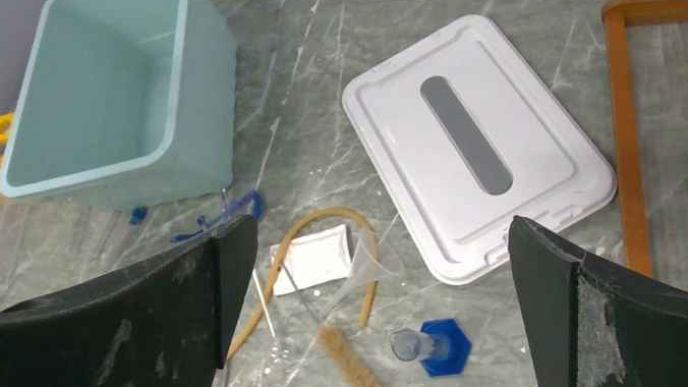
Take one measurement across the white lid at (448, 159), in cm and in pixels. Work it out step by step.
Real size ≈ 21.2 cm
Edge pixels: (389, 193), (555, 99)
Size in the image = √((555 − 389)² + (193 − 99)²) = 191 px
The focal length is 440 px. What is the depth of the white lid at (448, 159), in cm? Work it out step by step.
Depth = focal length × real size / size in the image = 440 × 21.2 / 191 = 48.8 cm
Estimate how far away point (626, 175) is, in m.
0.439
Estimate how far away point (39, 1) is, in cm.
77.2
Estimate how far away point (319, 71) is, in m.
0.600
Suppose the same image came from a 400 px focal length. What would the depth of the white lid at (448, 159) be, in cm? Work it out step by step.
Depth = focal length × real size / size in the image = 400 × 21.2 / 191 = 44.4 cm
